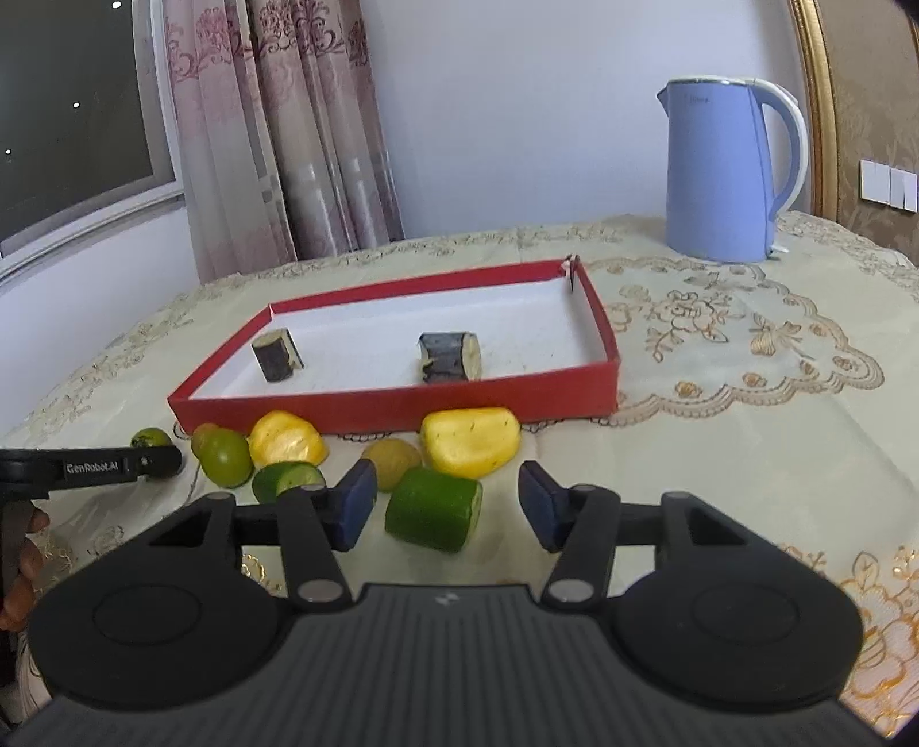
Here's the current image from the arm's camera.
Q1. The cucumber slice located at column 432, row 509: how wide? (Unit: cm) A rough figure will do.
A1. About 4 cm.

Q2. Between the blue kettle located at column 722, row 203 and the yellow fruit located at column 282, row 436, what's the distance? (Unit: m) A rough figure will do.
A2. About 0.51 m, straight-line.

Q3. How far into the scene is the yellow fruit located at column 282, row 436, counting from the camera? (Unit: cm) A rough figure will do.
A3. Roughly 23 cm from the viewpoint.

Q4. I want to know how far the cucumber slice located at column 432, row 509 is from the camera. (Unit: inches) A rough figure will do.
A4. Its depth is about 6 in.

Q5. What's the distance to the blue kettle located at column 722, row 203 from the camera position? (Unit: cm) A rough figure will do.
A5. Looks like 40 cm.

